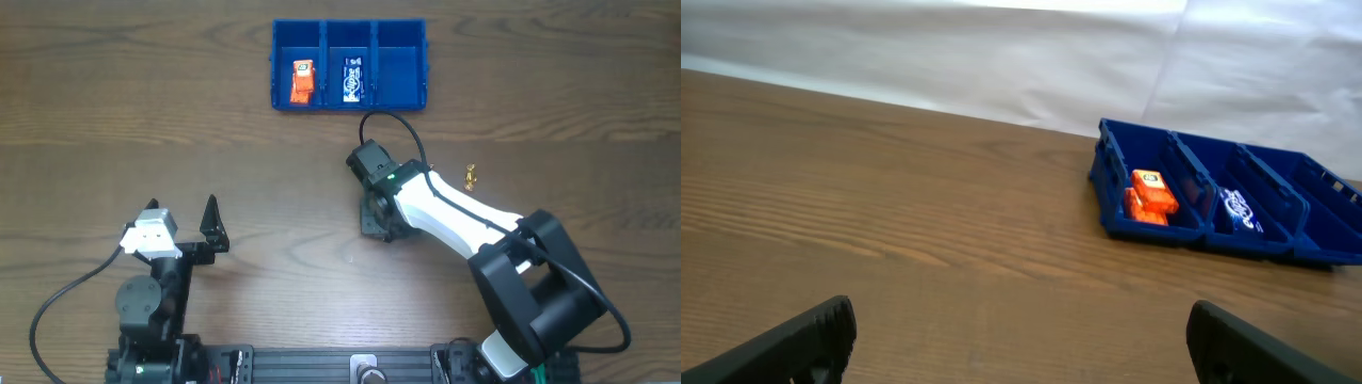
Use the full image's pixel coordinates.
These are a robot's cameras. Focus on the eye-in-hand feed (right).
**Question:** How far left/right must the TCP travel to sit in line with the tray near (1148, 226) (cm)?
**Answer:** 12.6 cm to the right.

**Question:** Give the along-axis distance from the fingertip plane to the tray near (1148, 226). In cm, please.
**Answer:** 24.6 cm.

